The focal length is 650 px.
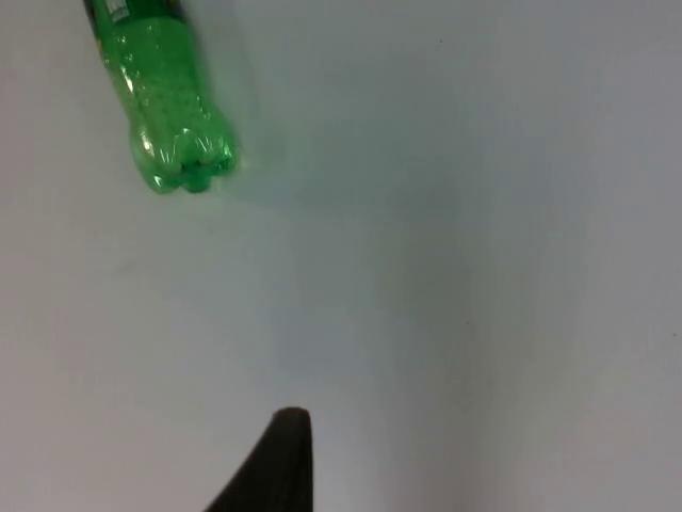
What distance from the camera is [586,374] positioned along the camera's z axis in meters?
0.41

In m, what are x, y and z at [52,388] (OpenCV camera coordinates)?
(-0.181, 0.072, 0.413)

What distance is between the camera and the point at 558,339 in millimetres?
410

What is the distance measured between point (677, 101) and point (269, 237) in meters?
0.29

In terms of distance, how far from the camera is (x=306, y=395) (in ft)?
1.34

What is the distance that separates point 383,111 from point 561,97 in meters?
0.12

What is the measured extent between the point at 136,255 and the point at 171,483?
147mm

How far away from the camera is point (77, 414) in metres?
0.41

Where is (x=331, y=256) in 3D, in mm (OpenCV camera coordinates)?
(-5, -12, 425)

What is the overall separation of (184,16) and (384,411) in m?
0.31

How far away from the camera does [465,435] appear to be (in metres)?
0.40

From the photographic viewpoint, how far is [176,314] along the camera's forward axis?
42.0cm

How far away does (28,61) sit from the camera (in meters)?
0.46

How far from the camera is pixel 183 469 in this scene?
40.1 cm

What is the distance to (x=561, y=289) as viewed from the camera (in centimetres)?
41.7

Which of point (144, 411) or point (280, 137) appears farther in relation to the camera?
point (280, 137)

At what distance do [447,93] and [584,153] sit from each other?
3.93 inches

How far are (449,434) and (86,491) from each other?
22.4cm

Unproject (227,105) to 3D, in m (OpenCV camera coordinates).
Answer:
(-0.077, -0.117, 0.450)

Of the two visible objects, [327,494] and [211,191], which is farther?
[211,191]
